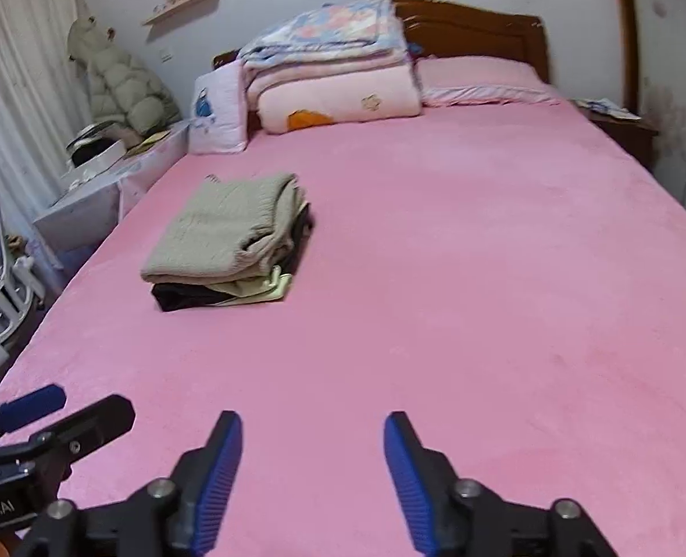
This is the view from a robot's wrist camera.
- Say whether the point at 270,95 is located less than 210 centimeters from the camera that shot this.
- Yes.
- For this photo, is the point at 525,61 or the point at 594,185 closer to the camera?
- The point at 594,185.
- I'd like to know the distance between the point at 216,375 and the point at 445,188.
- About 61.9 centimeters.
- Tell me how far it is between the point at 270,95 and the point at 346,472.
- About 134.8 centimeters.
